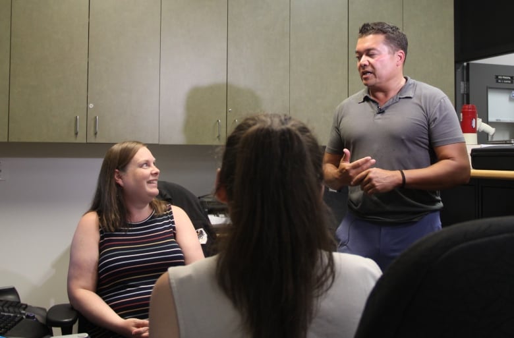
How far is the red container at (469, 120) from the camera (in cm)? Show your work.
Opposite edges: (468, 104), (468, 133)
Actual span ≈ 19.2 cm
Span in pixels = 133 - 104 = 29 px
Focal length ≈ 450 px
Depth = focal length × actual span / span in pixels = 450 × 19.2 / 29 = 297.9 cm
